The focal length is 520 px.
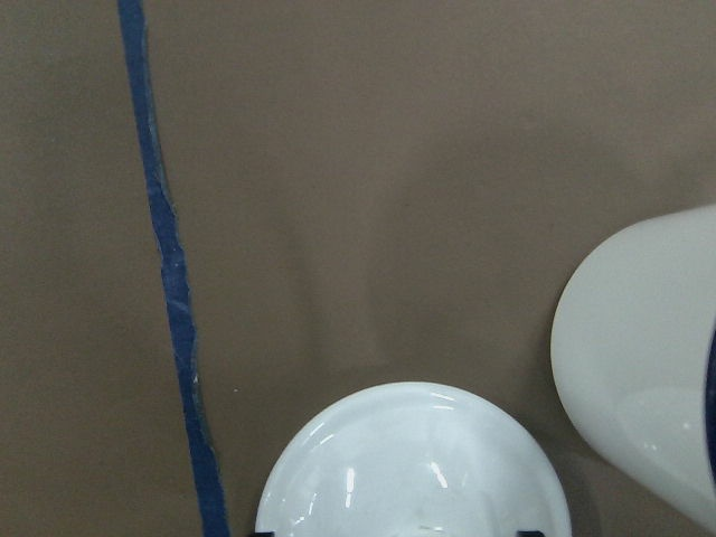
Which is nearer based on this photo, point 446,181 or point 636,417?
point 636,417

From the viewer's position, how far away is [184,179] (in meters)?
0.20

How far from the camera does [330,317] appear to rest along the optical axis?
194mm

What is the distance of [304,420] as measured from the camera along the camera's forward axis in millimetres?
193

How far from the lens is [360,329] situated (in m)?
0.19

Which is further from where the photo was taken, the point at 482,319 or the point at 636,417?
the point at 482,319

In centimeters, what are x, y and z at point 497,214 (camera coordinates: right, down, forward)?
(5.2, -2.2, 19.6)

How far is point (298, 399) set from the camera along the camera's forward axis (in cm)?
19.3

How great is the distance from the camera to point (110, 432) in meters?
0.19

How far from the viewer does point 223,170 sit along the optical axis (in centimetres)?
19.5

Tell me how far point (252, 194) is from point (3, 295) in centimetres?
10.0

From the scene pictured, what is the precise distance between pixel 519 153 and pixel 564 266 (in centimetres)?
4.6

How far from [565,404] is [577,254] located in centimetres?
5.6

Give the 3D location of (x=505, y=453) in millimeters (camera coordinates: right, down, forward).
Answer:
(51, 64, 182)

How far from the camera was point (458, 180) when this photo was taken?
19.7 centimetres

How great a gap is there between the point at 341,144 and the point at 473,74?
5.7cm

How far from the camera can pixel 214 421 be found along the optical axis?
0.632 feet

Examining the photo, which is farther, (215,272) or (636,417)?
(215,272)

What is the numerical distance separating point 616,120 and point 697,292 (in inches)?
4.17

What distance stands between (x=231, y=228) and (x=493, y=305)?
4.04 inches

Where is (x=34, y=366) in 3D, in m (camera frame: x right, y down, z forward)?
(-0.120, 0.035, 0.192)
